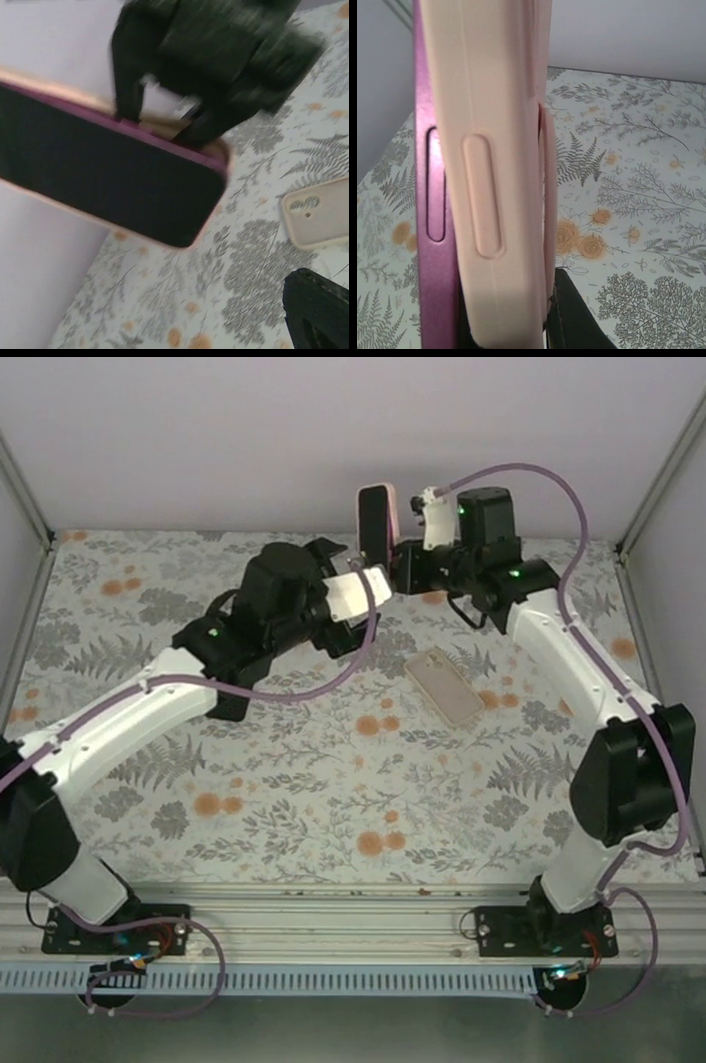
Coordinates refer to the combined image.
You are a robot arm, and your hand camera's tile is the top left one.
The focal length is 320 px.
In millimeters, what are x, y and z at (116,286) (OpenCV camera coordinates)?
(-96, 184, 507)

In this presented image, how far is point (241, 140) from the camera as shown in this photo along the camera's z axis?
529 mm

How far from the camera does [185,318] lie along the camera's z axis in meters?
0.421

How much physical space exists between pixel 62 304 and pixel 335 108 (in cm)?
53.6

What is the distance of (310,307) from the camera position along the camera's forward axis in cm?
8.6

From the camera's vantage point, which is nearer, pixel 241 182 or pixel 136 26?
pixel 136 26

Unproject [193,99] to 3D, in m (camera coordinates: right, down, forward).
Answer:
(0.007, -0.031, 0.133)

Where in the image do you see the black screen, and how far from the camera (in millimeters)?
(91, 163), 165 millimeters

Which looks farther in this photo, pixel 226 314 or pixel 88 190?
pixel 226 314

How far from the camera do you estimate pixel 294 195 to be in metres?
0.432

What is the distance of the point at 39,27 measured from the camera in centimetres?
43.5

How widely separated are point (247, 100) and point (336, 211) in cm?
33.4

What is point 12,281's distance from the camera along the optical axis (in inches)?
18.32

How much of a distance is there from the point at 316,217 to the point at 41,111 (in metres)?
0.355

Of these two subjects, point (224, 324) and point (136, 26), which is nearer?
point (136, 26)

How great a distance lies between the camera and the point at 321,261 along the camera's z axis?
1.239 ft

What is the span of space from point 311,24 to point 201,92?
554 millimetres

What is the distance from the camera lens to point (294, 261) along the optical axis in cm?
39.1
